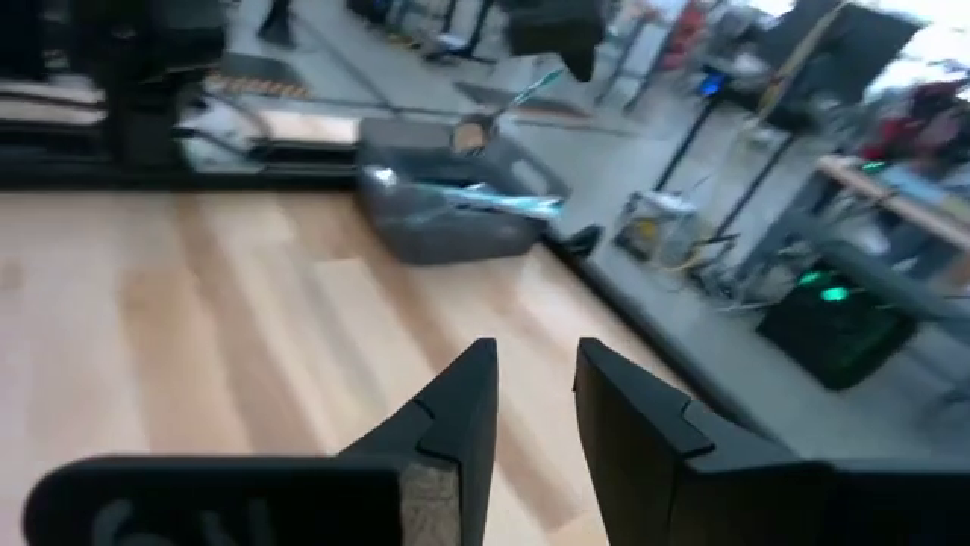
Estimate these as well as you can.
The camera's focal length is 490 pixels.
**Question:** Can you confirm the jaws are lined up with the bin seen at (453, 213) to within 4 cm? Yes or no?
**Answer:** no

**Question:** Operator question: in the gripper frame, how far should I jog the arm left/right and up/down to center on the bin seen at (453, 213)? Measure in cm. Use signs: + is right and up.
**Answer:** -4.8, -5.1

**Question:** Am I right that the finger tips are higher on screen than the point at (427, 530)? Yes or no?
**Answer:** yes

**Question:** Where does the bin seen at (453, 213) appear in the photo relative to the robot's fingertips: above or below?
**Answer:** above

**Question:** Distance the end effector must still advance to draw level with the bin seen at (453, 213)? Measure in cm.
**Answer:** 34.2

